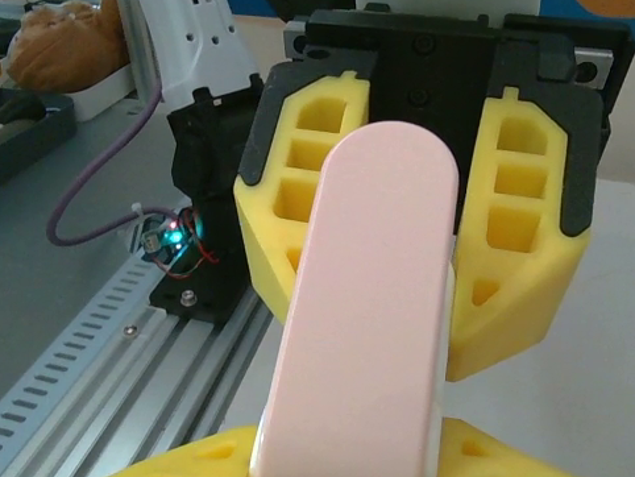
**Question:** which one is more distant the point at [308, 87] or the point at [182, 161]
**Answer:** the point at [182, 161]

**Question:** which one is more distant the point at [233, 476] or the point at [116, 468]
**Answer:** the point at [116, 468]

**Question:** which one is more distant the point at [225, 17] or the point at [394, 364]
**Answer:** the point at [225, 17]

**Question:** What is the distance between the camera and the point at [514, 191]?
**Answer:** 11.3 cm

